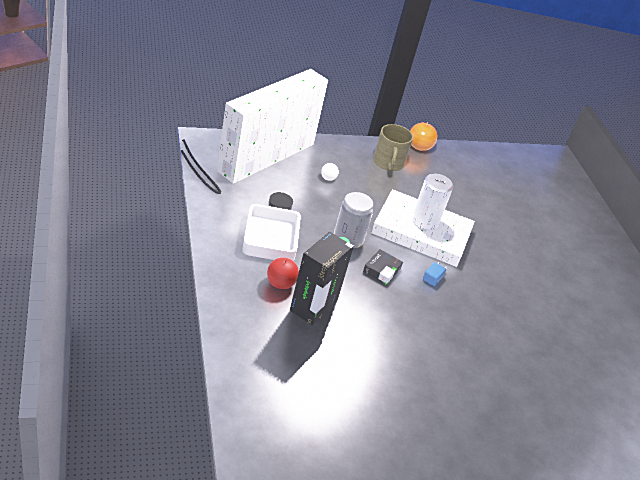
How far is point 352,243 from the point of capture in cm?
185.7

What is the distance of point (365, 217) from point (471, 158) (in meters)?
0.561

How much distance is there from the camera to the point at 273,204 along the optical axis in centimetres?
191.2

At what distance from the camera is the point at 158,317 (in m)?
2.625

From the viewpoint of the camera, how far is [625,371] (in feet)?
5.746

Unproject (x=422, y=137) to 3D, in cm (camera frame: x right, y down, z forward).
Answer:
(27.1, -27.1, 217.8)

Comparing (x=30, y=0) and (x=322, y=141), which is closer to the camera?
(x=322, y=141)

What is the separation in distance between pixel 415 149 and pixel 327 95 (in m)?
1.655

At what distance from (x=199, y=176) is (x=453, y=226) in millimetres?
614

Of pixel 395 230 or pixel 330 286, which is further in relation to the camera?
pixel 395 230

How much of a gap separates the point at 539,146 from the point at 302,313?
3.413 ft

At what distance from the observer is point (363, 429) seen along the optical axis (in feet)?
4.956

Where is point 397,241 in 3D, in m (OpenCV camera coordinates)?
(0.180, 0.003, 1.917)

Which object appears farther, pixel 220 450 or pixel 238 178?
pixel 238 178

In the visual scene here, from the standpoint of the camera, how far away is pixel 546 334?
178.9 centimetres

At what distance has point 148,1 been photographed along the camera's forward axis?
13.607 feet

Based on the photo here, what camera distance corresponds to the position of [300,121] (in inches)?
80.14
